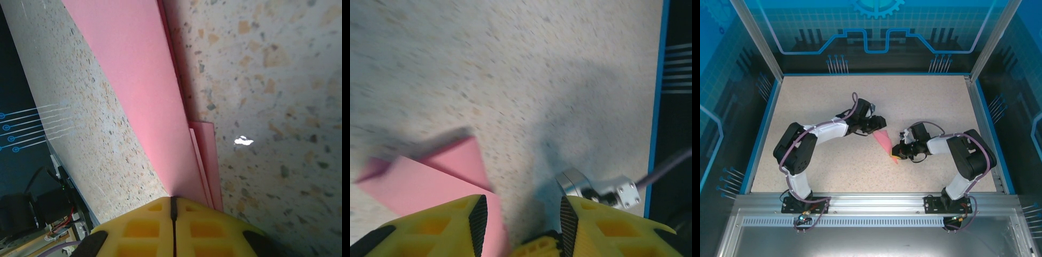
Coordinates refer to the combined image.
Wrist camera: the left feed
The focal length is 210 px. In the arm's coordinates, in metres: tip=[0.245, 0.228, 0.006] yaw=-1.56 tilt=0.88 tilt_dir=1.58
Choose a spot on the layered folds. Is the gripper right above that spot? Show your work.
Layered folds: pixel (144, 80)
Going straight down, the gripper lands at: (182, 203)
Offset right in the image ≈ -0.019 m
Offset up in the image ≈ 0.053 m
Image right, in the arm's axes = (cos(yaw), sin(yaw)) = (cos(-1.56), sin(-1.56)) = (0.011, -1.000)
Image up, in the arm's axes = (-sin(yaw), cos(yaw)) = (1.000, 0.011)
Move = offset right × image right + offset up × image up = -0.019 × (0.011, -1.000) + 0.053 × (1.000, 0.011) = (0.053, 0.020) m
New position = tip + move = (0.245, 0.228) + (0.053, 0.020) = (0.298, 0.248) m
Distance to move = √(0.053² + 0.020²) = 0.057 m
Lined up (within 0.02 m)? 0.057 ≥ 0.02, so no
